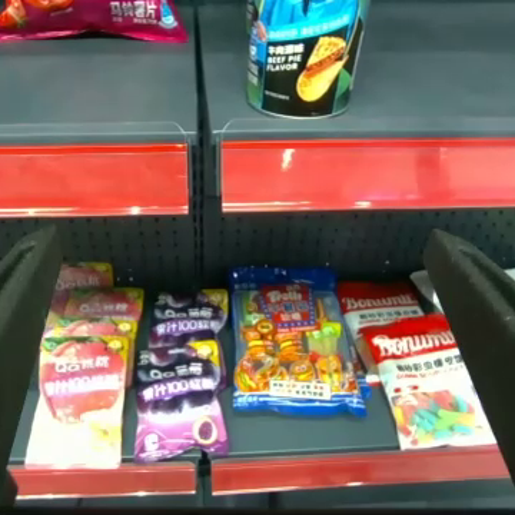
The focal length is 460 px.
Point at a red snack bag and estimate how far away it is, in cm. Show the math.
Pixel: (438, 415)
Endpoints: (404, 319), (448, 444)
Span in the image = sqrt((448 - 404)^2 + (444 - 319)^2) = 133 px
True span: about 16.3 cm
Depth = focal length * true span / span in the image = 460 * 16.3 / 133 = 56.4 cm
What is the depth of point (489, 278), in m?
0.10
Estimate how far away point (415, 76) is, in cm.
31.9
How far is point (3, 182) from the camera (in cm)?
25.6
